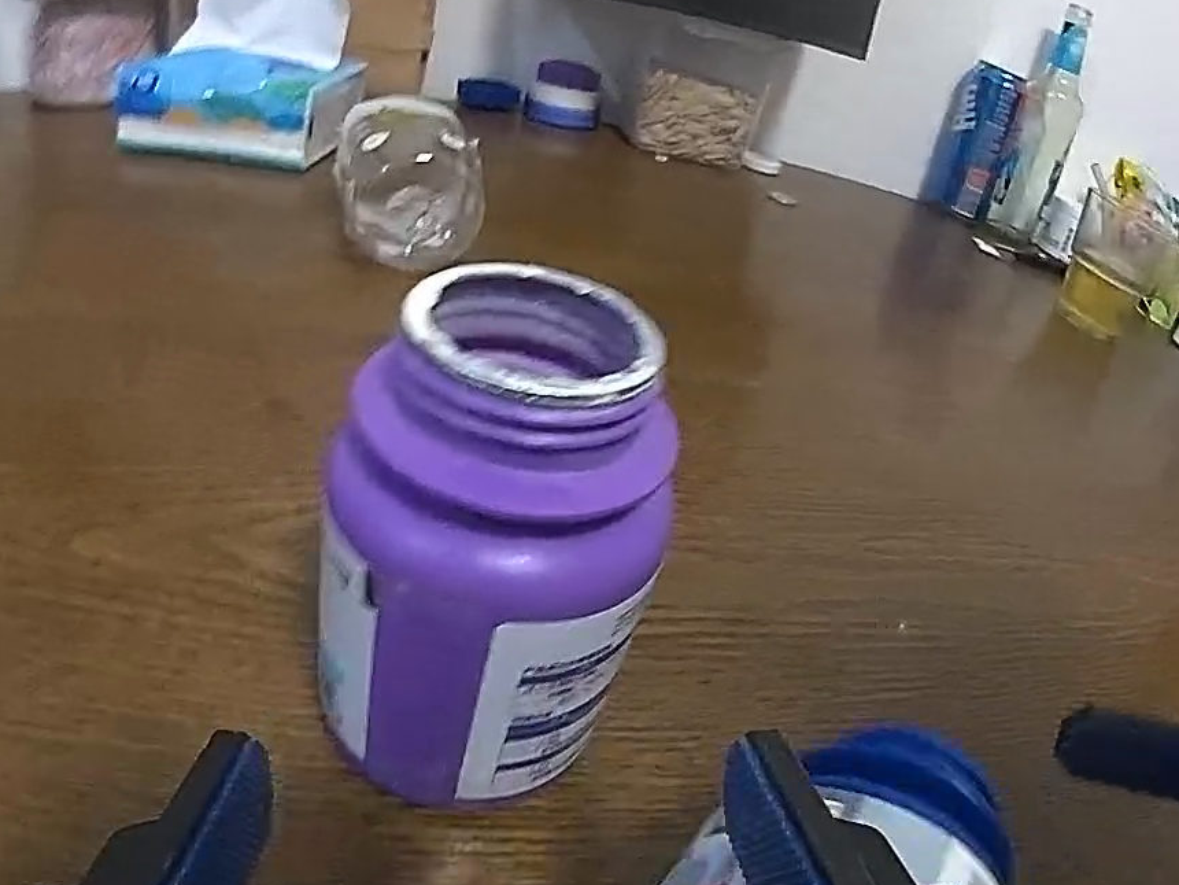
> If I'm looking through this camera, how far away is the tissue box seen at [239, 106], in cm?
About 43.2 centimeters
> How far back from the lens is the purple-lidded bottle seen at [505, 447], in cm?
About 12.2 centimeters
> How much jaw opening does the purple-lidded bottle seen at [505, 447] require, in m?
About 0.057 meters
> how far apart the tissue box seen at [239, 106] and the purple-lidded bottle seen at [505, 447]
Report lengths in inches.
About 16.3 inches
